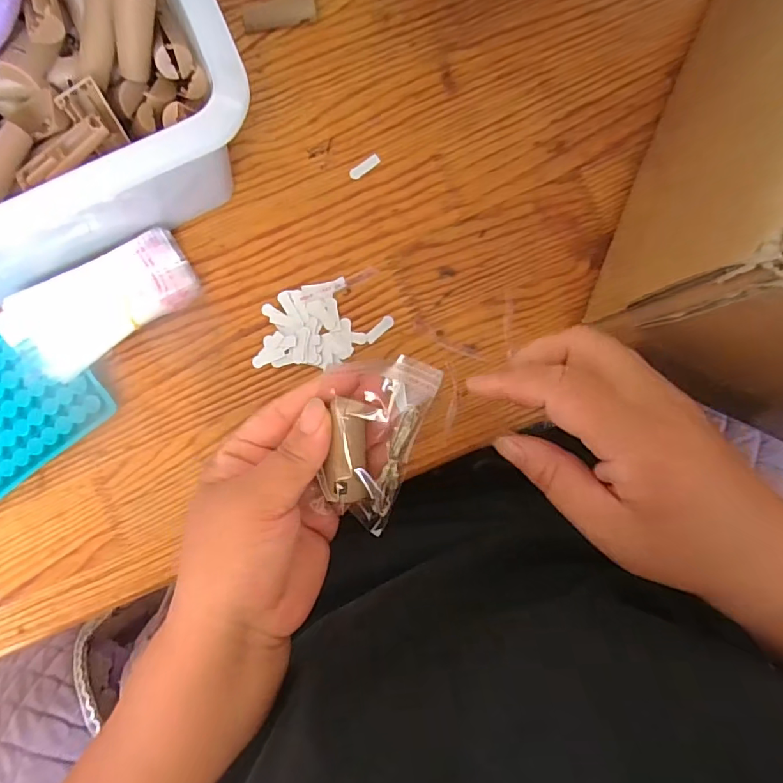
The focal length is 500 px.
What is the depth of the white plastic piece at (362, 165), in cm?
33.8
